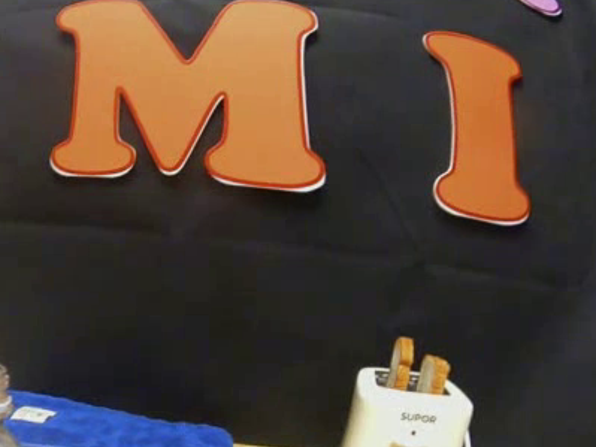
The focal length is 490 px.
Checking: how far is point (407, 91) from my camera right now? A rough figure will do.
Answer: around 595 millimeters
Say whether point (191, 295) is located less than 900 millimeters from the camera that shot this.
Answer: yes
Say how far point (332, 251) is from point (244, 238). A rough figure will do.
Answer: around 105 millimeters
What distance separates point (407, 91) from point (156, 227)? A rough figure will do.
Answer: around 383 millimeters
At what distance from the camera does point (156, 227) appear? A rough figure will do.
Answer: around 557 millimeters
